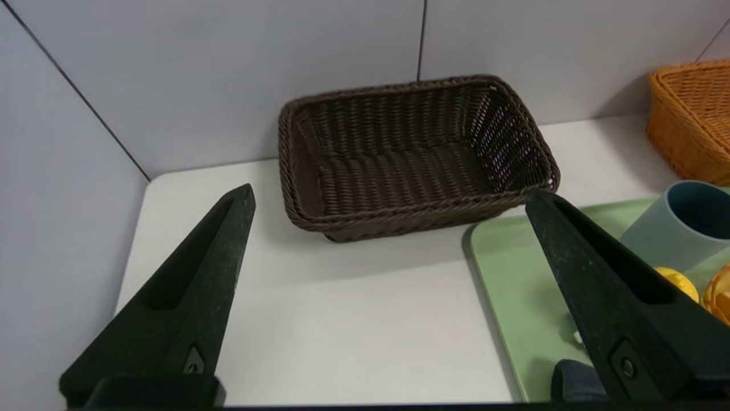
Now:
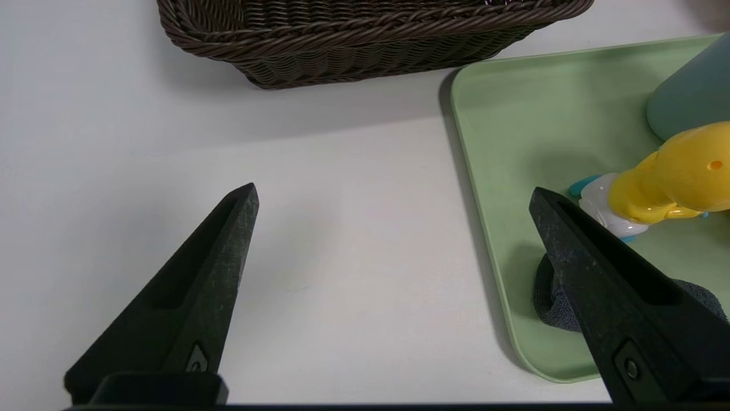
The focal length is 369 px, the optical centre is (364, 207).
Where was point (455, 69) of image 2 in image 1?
[472, 225]
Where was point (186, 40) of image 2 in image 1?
[300, 221]
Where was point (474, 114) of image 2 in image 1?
[489, 257]
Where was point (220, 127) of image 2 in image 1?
[306, 270]
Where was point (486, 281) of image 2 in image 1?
[512, 389]
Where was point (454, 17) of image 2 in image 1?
[469, 202]
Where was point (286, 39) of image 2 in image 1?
[364, 220]
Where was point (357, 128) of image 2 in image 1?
[404, 270]
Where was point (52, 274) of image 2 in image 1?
hidden
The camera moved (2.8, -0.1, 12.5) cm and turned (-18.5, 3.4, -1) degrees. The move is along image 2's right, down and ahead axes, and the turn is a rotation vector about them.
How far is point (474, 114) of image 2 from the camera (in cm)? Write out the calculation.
Same point in image 1: (489, 257)
Lens distortion: small
Without the rotation = (489, 257) rotated by (18.5, -3.4, 1) degrees = (466, 139)
Shift in y = 139 - 114 = 25 px
Pixels from centre = 139 - 207 = -68 px
Depth = (focal length × move down - pixels from centre × move ahead) / shift = (369 × (-0.1) - (-68) × 12.5) / 25 = (-36.9 - (-850)) / 25 = 813.1 / 25 = 32.5 cm
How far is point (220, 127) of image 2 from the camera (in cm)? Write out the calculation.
Same point in image 1: (306, 270)
Lens distortion: small
Without the rotation = (306, 270) rotated by (18.5, -3.4, 1) degrees = (283, 149)
Shift in x = 283 - 220 = 63 px
Pixels from centre = 283 - 364 = -81 px
Depth = (focal length × move right - pixels from centre × move ahead) / shift = (369 × 2.8 - (-81) × 12.5) / 63 = (1033.2 - (-1012.5)) / 63 = 2045.7 / 63 = 32.5 cm
